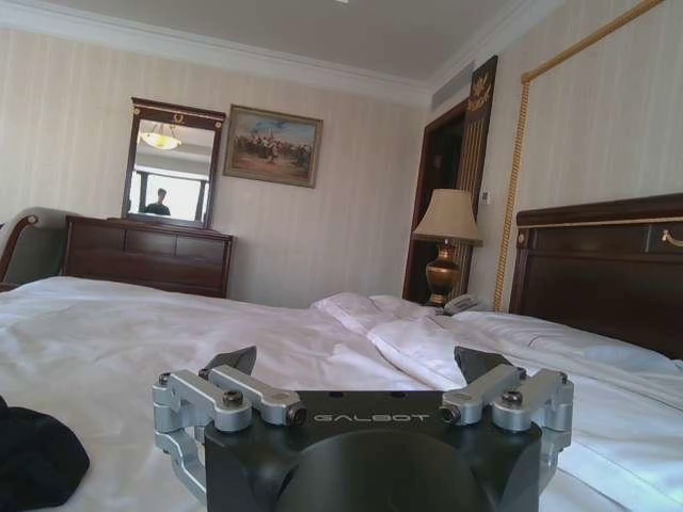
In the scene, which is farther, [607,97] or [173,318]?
[607,97]

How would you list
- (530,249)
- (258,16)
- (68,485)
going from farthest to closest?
(258,16) > (530,249) > (68,485)

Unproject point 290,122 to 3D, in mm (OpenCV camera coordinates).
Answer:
(-401, -1199, 3680)

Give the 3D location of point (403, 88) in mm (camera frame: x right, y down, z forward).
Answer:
(625, -1577, 3860)

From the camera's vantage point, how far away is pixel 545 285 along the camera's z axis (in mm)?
1952

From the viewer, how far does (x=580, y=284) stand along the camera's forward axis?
5.724 ft

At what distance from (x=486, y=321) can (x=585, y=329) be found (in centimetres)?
39.8

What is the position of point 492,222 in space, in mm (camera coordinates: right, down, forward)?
(949, -217, 2538)

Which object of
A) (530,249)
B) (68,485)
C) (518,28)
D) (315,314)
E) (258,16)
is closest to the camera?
(68,485)

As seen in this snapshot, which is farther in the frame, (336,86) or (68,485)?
(336,86)

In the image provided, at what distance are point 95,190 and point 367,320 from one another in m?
3.001

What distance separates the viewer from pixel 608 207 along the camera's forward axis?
5.298 feet

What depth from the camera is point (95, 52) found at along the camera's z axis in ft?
11.069

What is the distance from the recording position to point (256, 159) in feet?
11.948

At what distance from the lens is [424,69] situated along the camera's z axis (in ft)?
11.814

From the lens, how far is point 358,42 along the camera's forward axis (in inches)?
128.95

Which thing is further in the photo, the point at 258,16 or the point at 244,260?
the point at 244,260

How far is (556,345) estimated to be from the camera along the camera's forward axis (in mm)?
1305

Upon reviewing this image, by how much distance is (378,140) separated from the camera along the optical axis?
3.838 metres

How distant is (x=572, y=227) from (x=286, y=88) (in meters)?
2.732

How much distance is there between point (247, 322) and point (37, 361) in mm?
552

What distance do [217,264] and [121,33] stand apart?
2.094 metres

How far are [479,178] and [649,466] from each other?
252.7 centimetres
